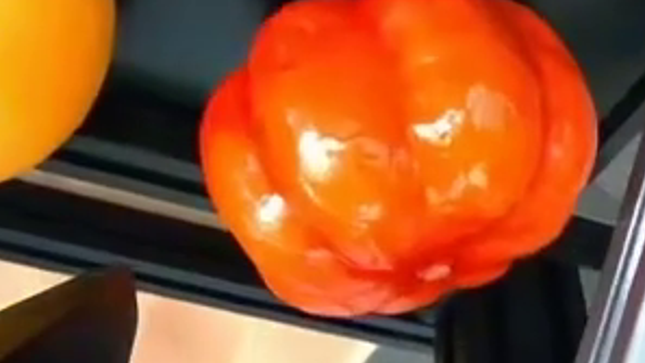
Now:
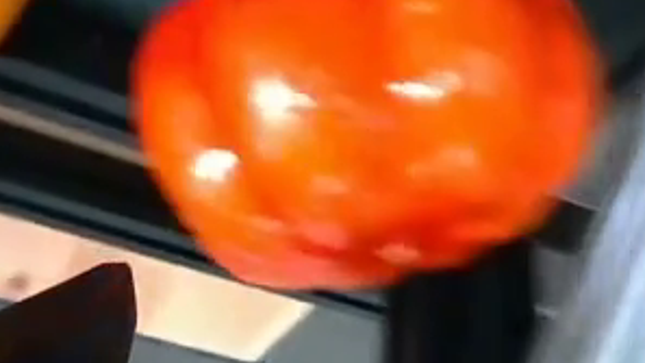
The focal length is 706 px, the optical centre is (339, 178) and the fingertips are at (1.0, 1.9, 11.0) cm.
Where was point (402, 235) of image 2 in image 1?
[433, 256]
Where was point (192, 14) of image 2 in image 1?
[242, 84]
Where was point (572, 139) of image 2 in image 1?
[576, 160]
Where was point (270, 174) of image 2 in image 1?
[315, 211]
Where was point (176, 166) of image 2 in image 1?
[239, 211]
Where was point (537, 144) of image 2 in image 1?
[543, 167]
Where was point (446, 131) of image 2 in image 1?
[459, 161]
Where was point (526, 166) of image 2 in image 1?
[536, 187]
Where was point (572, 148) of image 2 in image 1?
[577, 169]
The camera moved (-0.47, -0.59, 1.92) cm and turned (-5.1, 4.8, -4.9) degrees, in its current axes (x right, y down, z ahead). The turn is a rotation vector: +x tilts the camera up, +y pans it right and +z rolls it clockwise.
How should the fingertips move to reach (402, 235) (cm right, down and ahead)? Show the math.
Match in image 1: (433, 256)
Lens distortion: small
Without the rotation = (433, 256) rotated by (5.1, -4.8, 4.9) degrees = (369, 198)
Parallax in y = 198 - 235 = -37 px
Pixels from centre = 198 - 178 = 20 px
Depth = (focal length × move down - pixels from centre × move ahead) / parallax = (706 × (-0.59) - 20 × 1.92) / (-37) = (-416.54 - 38.4) / (-37) = -454.94 / (-37) = 12.3 cm
Right of the camera = (x - centre x) × depth / focal length = (402 - 339) × 12.3 / 706 = 1.1 cm
Down from the camera = (y - centre y) × depth / focal length = (235 - 178) × 12.3 / 706 = 1.0 cm
Offset = (right, down, depth) - fingertips = (1.1, 1.0, 12.3) - (1.0, 1.9, 11.0) = (0.1, -0.9, 1.3) cm
Between the fingers? no
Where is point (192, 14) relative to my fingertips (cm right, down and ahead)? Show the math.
Match in image 1: (242, 84)
Lens distortion: small
Without the rotation = (242, 84) rotated by (5.1, -4.8, 4.9) degrees = (190, 6)
Parallax in y = 6 - 14 = -8 px, too small to triangulate
Estimated depth ≈ 12.3 cm
Right of the camera = (x - centre x) × depth / focal length = (192 - 339) × 12.3 / 706 = -2.6 cm
Down from the camera = (y - centre y) × depth / focal length = (14 - 178) × 12.3 / 706 = -2.9 cm
Offset = (right, down, depth) - fingertips = (-2.6, -2.9, 12.3) - (1.0, 1.9, 11.0) = (-3.6, -4.8, 1.3) cm
Between the fingers? no
